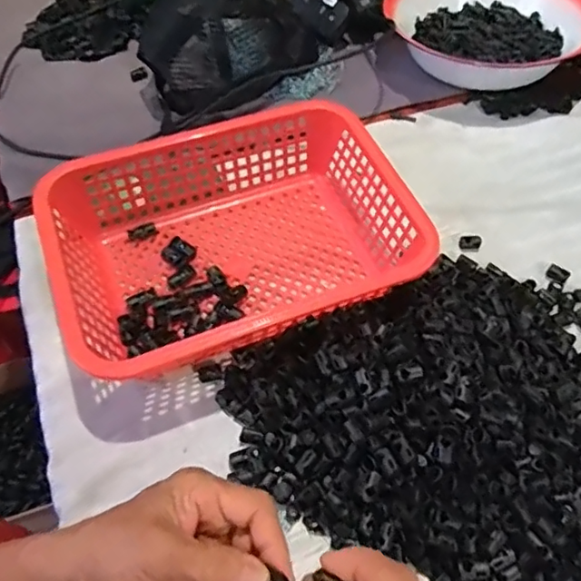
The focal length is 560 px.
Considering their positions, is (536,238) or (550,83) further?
(550,83)

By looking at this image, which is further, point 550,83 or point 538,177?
point 550,83

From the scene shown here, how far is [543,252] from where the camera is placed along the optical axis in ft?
1.806

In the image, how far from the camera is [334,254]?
0.535 metres

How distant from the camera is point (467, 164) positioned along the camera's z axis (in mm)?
606

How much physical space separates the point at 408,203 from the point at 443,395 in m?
0.171

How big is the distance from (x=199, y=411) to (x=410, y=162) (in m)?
0.345

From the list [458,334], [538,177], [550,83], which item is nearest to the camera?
[458,334]

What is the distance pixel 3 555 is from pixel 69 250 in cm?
24.1

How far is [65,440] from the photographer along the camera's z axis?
43.3 cm

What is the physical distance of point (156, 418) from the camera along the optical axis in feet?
1.468

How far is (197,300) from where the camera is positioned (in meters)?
0.497

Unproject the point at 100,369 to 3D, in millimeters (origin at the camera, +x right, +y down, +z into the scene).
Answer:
(-131, 55, 384)

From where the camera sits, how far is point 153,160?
0.512 metres

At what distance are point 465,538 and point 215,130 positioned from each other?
0.396 m

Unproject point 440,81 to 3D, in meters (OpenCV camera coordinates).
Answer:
(0.184, -0.256, 0.682)

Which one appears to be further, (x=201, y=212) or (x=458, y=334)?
(x=201, y=212)

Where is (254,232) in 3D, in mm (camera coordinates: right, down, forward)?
(-36, -57, 555)

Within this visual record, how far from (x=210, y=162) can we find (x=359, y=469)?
12.38 inches

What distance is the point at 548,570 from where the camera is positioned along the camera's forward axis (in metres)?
0.373

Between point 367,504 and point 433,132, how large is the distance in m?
0.431

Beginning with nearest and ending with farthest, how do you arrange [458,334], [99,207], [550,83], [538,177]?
[458,334]
[99,207]
[538,177]
[550,83]

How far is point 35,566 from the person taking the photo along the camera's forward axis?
0.936 feet
